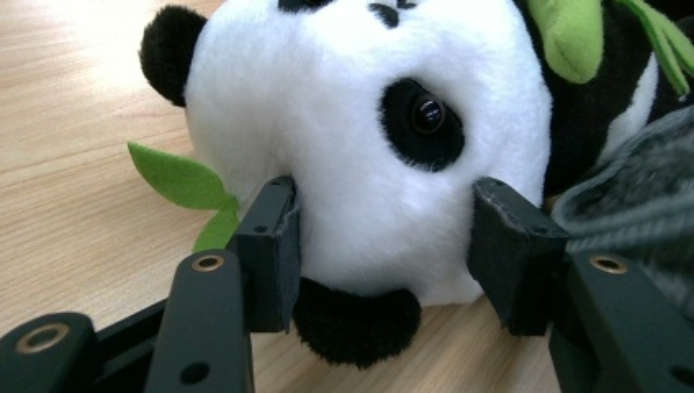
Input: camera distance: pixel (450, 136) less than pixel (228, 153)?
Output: yep
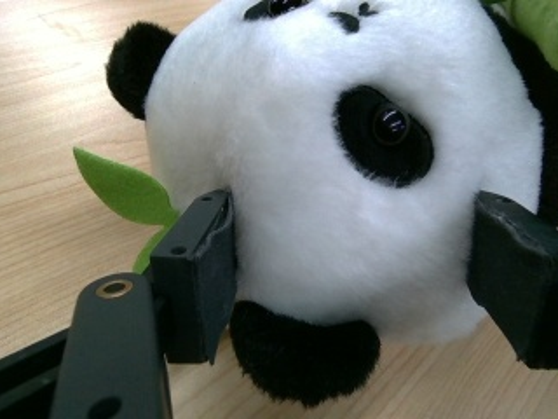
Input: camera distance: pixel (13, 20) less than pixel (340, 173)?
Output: nope
